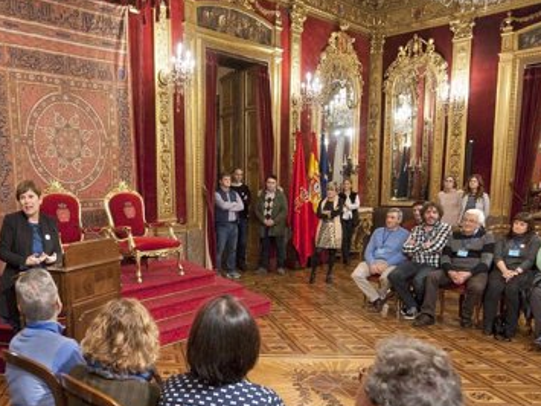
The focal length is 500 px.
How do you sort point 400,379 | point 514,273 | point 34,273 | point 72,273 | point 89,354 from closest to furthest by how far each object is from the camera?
point 400,379
point 89,354
point 34,273
point 72,273
point 514,273

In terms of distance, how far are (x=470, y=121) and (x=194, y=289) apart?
607 centimetres

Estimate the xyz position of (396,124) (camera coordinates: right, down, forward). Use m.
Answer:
(2.25, -1.40, 10.13)

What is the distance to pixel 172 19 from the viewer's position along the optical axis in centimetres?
655

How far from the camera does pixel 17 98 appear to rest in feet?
16.2

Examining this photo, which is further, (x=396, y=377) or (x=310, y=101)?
(x=310, y=101)

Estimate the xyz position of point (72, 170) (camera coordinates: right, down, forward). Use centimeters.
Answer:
(-224, -38, 547)

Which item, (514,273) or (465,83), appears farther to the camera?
(465,83)

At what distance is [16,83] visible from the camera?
495cm

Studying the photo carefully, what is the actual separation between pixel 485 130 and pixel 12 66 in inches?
290

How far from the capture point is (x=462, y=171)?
30.5 feet

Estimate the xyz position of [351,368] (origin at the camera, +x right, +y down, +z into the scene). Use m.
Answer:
(0.62, 1.32, 4.04)

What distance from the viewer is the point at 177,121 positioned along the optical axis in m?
6.72

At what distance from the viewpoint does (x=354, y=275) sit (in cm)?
594

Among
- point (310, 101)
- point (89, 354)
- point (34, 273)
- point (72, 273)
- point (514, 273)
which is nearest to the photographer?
point (89, 354)

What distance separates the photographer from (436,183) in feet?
31.4

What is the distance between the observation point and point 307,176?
8.56 meters

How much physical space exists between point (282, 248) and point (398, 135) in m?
3.54

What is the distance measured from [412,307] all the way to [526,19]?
5.52 metres

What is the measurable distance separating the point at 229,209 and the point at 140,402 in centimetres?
570

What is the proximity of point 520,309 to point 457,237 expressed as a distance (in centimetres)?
89

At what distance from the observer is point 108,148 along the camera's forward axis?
5862 mm
